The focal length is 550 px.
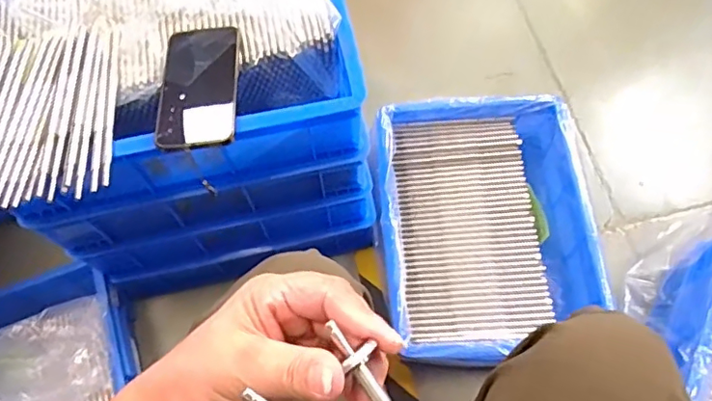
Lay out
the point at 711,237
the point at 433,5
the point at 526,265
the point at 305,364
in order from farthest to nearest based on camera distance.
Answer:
the point at 433,5 → the point at 526,265 → the point at 711,237 → the point at 305,364

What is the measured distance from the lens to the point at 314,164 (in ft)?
2.104

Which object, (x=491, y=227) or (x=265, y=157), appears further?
(x=491, y=227)

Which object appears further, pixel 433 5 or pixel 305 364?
pixel 433 5

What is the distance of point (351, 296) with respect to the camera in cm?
27.6

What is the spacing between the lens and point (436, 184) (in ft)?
2.948

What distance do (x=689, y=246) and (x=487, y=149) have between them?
31.9 centimetres

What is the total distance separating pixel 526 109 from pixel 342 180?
1.214 ft

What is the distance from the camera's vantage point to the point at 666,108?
3.476 ft

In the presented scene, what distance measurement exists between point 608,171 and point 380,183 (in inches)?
16.42

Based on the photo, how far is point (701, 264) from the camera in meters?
0.727

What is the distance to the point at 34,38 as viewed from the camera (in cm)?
61.0

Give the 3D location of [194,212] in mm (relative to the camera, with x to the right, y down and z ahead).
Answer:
(-207, 15, 709)

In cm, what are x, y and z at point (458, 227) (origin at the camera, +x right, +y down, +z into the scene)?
(16.2, 4.2, 87.3)

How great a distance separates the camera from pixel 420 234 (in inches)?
34.08

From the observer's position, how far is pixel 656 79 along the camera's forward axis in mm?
1070

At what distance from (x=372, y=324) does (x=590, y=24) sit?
3.422 feet

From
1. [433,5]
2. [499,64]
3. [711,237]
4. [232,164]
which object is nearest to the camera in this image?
[232,164]

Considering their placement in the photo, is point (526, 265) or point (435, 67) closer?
point (526, 265)

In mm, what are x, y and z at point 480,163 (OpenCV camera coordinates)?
(203, -60, 902)

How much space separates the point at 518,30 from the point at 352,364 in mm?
975

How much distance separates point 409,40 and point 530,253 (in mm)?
513

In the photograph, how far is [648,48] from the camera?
3.543 feet
